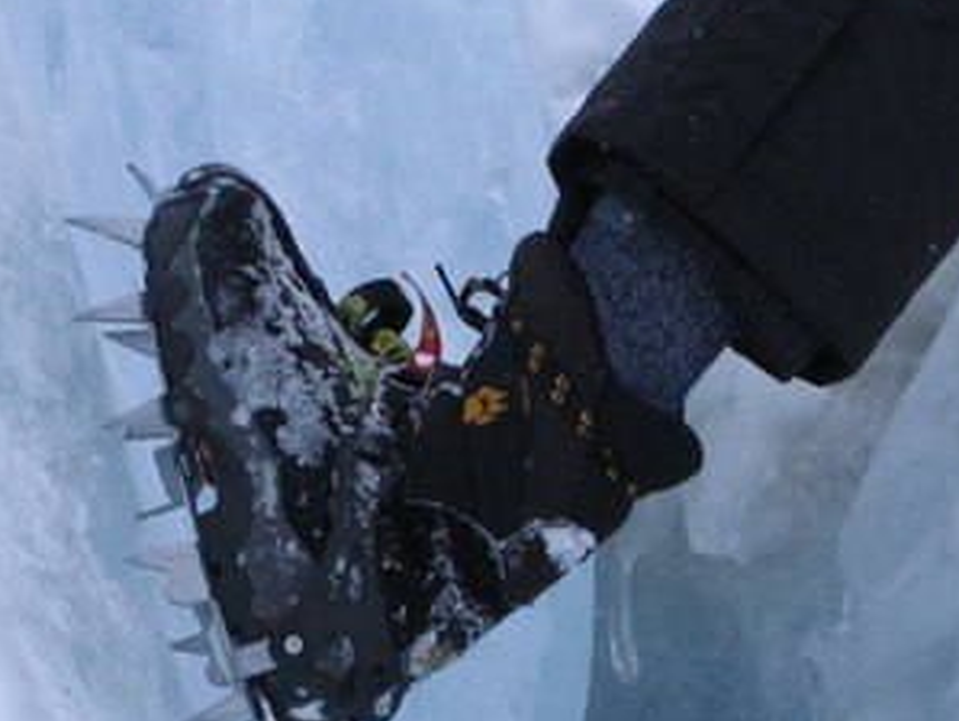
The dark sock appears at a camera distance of 155 cm.
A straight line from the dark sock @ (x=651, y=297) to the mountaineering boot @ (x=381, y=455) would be 19 cm long.
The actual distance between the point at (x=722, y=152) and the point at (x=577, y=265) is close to 10 cm.
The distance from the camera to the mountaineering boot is 165 cm.
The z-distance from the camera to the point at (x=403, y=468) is 165 cm.
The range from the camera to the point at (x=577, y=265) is 156 cm.
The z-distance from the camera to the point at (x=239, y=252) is 164 cm.
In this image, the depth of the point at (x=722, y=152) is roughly 150 cm.
